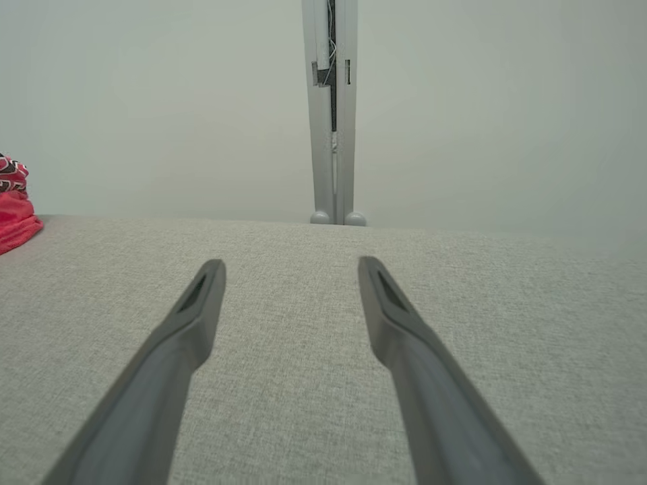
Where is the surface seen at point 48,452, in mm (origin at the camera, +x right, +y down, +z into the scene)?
(-135, 105, 145)

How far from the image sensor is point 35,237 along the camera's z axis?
35.0cm

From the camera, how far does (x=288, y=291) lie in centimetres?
24.7

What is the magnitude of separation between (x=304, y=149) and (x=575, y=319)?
478 mm

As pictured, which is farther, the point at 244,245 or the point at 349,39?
the point at 349,39

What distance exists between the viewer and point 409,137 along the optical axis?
0.56 meters

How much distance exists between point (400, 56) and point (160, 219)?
414 millimetres

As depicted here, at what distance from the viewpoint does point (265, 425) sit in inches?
6.31

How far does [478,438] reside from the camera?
59 millimetres

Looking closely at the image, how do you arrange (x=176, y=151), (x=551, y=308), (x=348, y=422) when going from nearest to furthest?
(x=348, y=422)
(x=551, y=308)
(x=176, y=151)

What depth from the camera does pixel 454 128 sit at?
21.40 inches

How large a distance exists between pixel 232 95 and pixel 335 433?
1.874 ft

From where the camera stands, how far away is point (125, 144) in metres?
0.67

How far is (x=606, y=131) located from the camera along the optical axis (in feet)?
1.67

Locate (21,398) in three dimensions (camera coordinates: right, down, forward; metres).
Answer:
(-0.175, 0.091, 0.168)

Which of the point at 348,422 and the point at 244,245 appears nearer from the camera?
the point at 348,422

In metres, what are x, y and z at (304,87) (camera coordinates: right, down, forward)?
(-0.030, -0.257, 0.550)

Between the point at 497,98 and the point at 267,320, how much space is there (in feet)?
1.60

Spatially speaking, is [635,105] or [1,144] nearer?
[635,105]

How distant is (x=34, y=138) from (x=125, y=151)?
0.27 metres

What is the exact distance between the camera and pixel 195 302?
0.280 feet

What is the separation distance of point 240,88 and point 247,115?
0.05 meters

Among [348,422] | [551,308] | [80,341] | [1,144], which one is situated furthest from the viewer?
[1,144]
